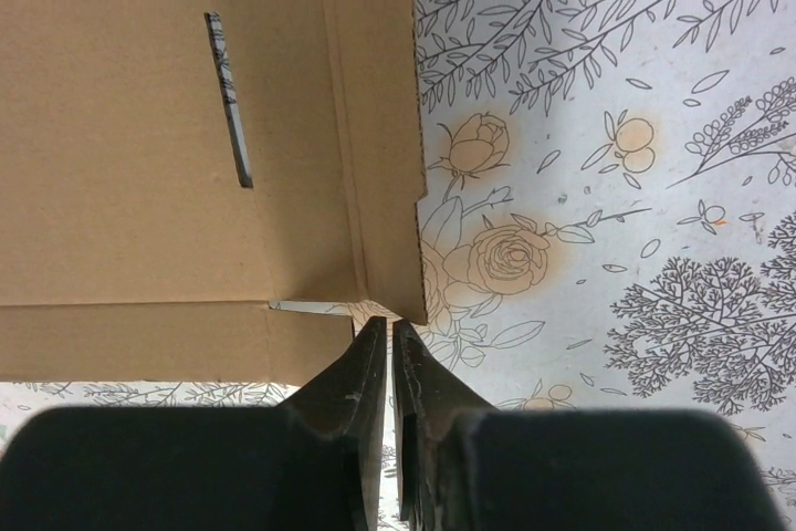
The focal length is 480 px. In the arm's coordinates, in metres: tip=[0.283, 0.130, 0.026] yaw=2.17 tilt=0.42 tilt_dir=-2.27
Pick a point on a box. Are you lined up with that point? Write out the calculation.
Box: at (108, 260)
Where the gripper would land: (392, 313)
Gap right in the image: about -0.104 m
Gap up in the image: about 0.011 m
Image right, in the arm's axes = (cos(yaw), sin(yaw)) = (cos(2.17), sin(2.17)) = (-0.564, 0.826)
Image up, in the arm's axes = (-sin(yaw), cos(yaw)) = (-0.826, -0.564)
Move = gap right * image right + gap up * image up = -0.104 * (-0.564, 0.826) + 0.011 * (-0.826, -0.564) = (0.050, -0.092) m
Goal = tip + move = (0.283, 0.130) + (0.050, -0.092) = (0.333, 0.038) m
Distance to move = sqrt(0.050^2 + (-0.092)^2) = 0.105 m
Lined up (within 0.02 m)? 0.105 >= 0.02, so no
